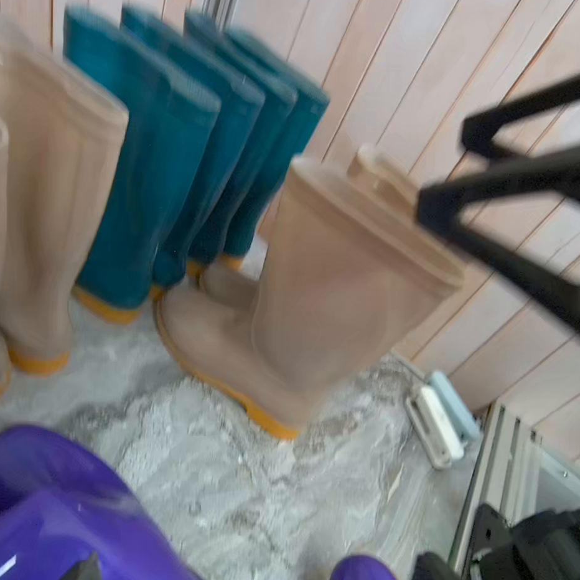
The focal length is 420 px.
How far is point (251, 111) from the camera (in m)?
0.395
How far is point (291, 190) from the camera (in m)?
0.345
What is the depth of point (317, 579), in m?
0.412
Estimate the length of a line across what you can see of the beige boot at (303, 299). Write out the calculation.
Actual size ~ 26.1 cm
Endpoints: (218, 388), (391, 208)
Apparent size = sqrt((391 - 218)**2 + (388 - 208)**2) = 250 px
